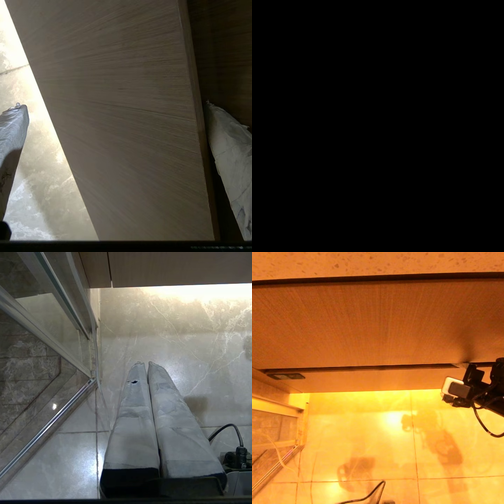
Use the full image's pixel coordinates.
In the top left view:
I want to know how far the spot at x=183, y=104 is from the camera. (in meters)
0.108 m

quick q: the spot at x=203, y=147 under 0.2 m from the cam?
Yes

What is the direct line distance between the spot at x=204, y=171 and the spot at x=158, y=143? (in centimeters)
3.0 cm

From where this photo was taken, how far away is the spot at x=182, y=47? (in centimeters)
9.9 cm

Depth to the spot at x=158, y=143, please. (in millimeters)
137 mm

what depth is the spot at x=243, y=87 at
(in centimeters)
9.9 cm

